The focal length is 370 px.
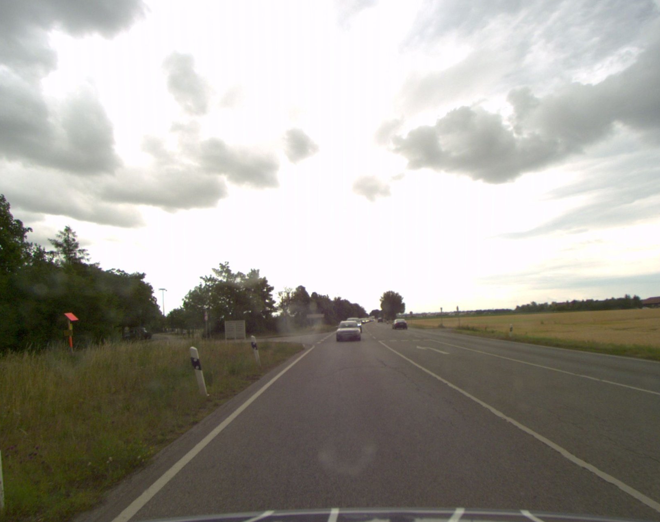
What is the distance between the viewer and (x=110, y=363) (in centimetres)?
1128

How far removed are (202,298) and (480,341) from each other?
40.0 m

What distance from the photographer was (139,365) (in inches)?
433

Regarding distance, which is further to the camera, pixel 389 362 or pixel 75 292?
pixel 75 292

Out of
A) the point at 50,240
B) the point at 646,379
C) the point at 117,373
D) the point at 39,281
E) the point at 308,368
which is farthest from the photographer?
the point at 50,240

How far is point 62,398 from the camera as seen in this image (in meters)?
7.34

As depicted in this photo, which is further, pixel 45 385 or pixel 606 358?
pixel 606 358

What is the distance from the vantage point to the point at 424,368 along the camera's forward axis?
11.5 metres

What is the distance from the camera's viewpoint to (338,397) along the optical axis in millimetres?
7391

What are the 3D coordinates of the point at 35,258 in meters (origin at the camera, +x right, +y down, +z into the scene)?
(-33.55, -0.07, 43.49)

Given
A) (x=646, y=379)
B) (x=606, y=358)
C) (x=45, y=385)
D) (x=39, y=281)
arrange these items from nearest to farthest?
(x=45, y=385) < (x=646, y=379) < (x=606, y=358) < (x=39, y=281)

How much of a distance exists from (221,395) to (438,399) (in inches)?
178

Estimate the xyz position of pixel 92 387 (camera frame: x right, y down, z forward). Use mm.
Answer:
(-5631, 3010, 8492)

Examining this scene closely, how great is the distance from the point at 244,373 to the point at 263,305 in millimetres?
38238

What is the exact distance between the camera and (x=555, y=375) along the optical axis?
31.5 feet

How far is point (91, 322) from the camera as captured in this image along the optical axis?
1907 cm

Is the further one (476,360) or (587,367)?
(476,360)

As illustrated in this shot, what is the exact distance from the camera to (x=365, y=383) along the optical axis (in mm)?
8964

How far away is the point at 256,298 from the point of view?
166 feet

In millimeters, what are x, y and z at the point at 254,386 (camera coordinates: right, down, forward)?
(-1883, 3152, 8922)

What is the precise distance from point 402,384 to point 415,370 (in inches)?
105

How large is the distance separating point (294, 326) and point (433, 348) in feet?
167

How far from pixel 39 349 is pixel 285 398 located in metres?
13.3
